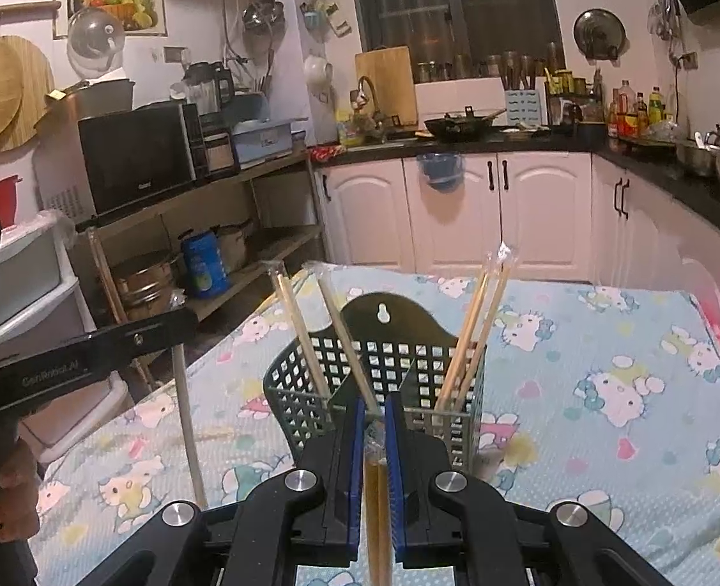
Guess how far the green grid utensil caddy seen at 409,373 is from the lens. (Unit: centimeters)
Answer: 32.4 centimeters
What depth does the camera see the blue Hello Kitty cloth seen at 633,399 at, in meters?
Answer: 0.351 meters
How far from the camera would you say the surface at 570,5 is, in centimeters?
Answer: 144.9 centimeters
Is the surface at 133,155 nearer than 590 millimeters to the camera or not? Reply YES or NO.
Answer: NO
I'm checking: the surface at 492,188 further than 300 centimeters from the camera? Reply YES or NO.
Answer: NO
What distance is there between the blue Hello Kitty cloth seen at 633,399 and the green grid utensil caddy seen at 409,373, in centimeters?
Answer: 27.1 centimeters
